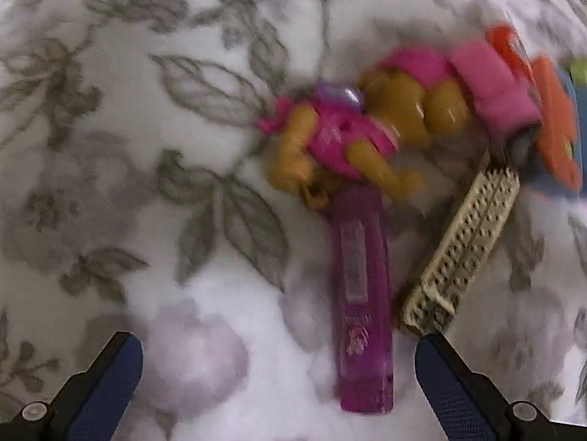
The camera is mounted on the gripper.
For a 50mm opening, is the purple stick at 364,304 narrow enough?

yes

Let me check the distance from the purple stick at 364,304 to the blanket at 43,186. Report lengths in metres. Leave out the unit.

0.135

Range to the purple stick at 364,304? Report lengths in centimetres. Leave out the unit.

12.0

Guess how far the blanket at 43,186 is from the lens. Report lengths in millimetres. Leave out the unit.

129

